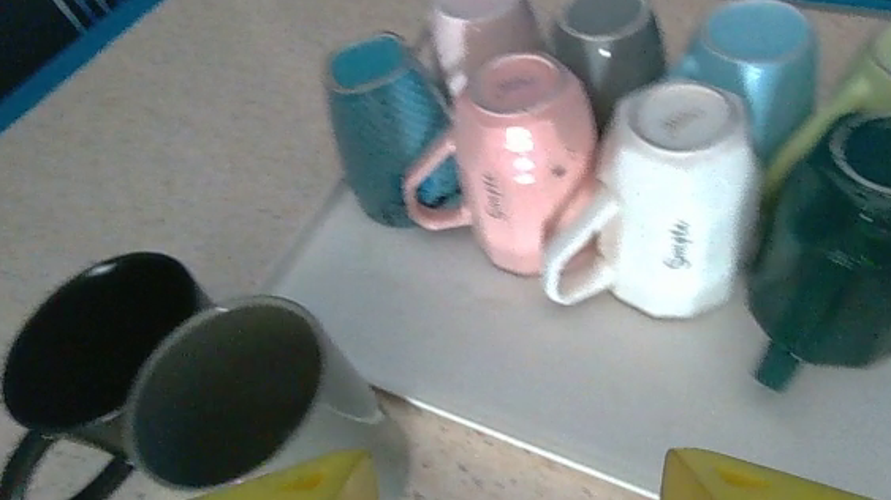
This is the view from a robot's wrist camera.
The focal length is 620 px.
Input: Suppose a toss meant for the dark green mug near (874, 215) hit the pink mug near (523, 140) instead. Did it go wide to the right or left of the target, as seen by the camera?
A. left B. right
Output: A. left
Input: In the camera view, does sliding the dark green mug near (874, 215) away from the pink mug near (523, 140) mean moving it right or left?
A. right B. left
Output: A. right
